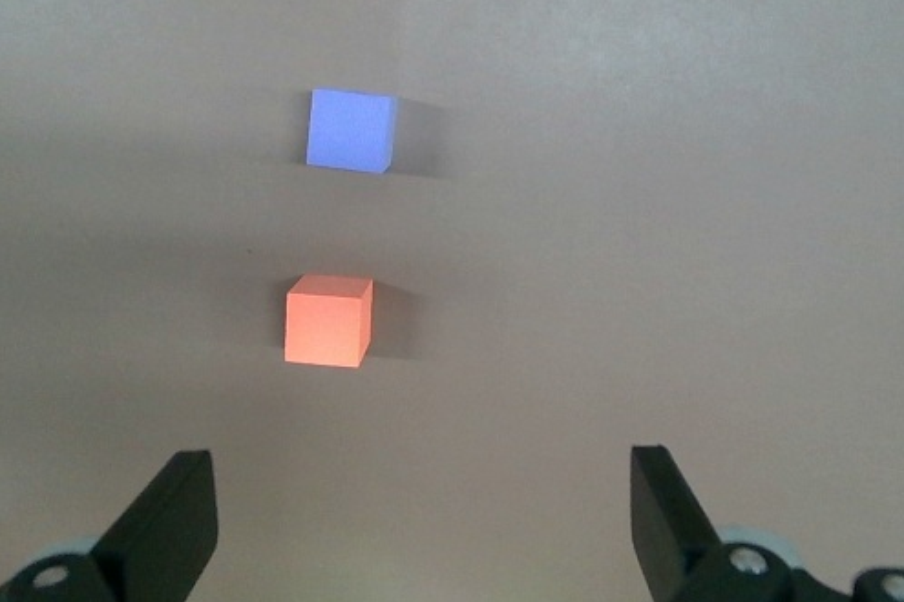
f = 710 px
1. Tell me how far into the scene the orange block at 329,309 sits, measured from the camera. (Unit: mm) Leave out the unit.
575
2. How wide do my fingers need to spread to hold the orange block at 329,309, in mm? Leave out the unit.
67
